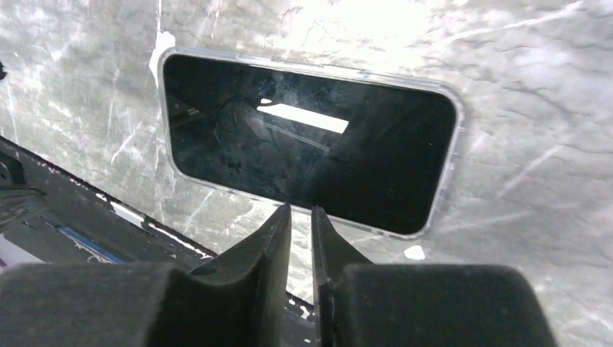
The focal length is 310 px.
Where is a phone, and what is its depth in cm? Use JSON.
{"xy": [307, 135], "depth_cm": 15.8}
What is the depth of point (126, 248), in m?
0.260
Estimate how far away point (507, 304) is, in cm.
3.1
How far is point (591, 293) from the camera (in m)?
0.140
